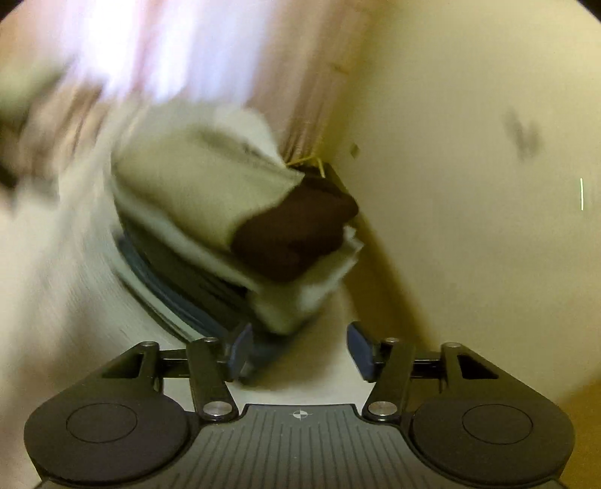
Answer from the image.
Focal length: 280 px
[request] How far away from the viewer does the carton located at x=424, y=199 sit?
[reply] No carton visible
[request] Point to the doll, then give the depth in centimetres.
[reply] Doll not visible
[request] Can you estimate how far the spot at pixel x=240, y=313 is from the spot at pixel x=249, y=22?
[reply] 163.2 centimetres
